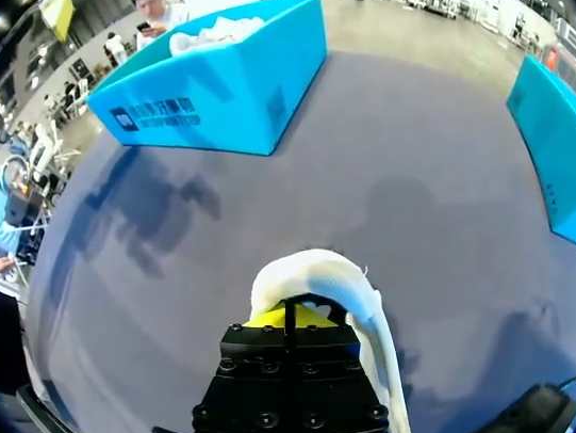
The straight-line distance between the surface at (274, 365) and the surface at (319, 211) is 163 mm.
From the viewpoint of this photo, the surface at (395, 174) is 219 mm away.
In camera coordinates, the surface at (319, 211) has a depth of 215 mm.
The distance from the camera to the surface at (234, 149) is 267 mm.
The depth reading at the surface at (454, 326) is 140 mm.
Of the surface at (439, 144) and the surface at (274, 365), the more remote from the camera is the surface at (439, 144).
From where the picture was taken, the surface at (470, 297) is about 148 mm away.
